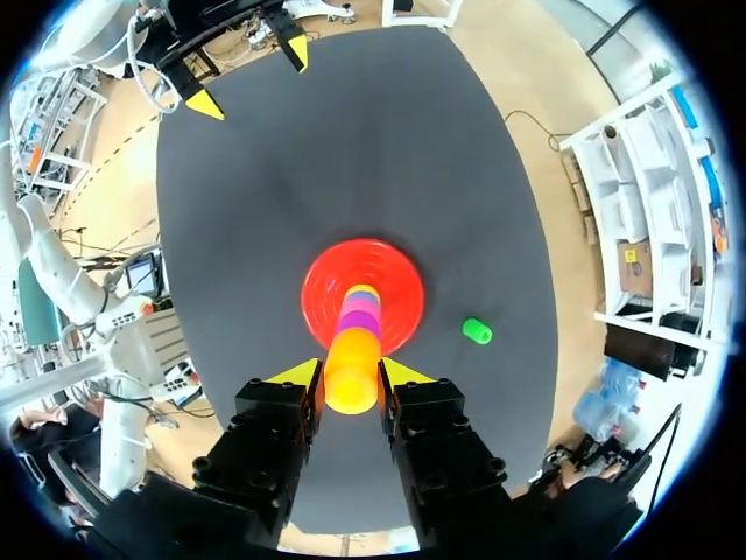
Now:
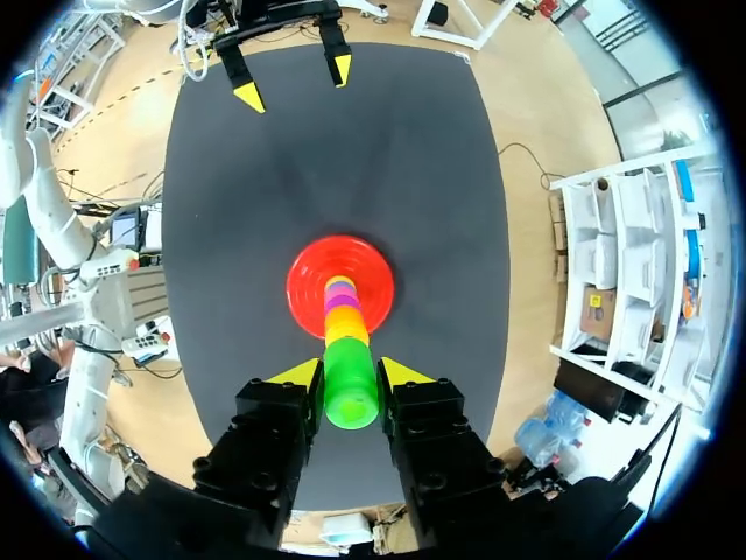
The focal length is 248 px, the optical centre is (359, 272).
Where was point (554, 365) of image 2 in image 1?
[602, 333]
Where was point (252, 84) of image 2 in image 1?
[203, 92]
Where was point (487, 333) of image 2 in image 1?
[534, 315]
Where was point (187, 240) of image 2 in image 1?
[192, 277]
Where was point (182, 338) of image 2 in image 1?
[207, 378]
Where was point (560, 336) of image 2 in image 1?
[602, 301]
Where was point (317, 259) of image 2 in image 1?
[331, 270]
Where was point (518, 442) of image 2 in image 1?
[577, 419]
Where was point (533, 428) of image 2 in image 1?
[590, 402]
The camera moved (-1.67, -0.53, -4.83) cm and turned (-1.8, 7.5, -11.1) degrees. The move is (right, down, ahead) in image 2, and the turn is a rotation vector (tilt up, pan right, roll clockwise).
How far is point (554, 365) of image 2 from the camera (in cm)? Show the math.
Match in image 1: (602, 333)
Lens distortion: too large to triangulate
Depth by eye: about 126.0 cm
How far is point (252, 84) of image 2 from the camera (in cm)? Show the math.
Match in image 1: (203, 92)
Lens distortion: too large to triangulate
Depth by eye: about 16.3 cm
